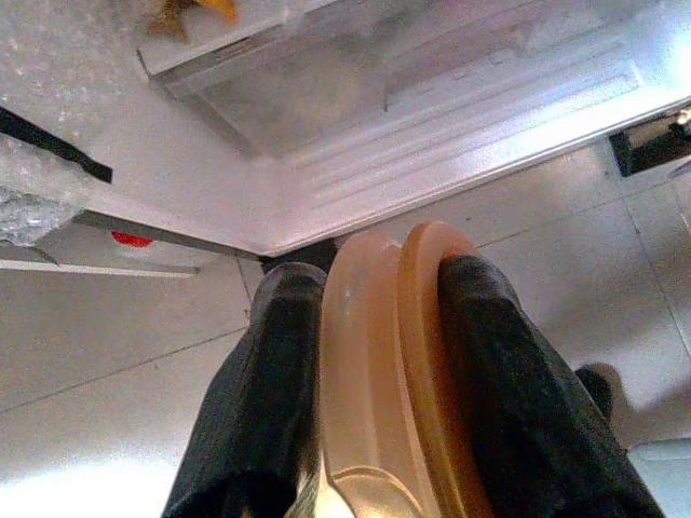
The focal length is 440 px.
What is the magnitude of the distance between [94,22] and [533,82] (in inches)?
19.36

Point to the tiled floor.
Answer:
(120, 346)

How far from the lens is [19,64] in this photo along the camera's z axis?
0.190 metres

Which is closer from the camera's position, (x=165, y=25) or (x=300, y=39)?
(x=165, y=25)

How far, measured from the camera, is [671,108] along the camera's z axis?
0.536 m

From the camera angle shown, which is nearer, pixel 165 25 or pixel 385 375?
pixel 385 375

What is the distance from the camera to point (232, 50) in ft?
1.073

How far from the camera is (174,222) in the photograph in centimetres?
34.9

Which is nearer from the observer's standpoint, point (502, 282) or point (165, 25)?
point (502, 282)

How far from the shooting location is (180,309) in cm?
68.5

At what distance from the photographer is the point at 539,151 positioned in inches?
21.67

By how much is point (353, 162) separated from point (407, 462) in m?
0.522

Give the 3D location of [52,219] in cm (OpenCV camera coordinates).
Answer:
(-15.3, -2.0, 22.2)

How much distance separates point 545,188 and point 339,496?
0.640 meters

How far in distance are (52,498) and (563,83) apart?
0.987 m

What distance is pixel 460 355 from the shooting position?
68mm

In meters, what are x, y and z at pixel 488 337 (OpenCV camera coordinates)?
(0.020, 0.012, 0.064)

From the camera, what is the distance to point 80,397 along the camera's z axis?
2.325 ft
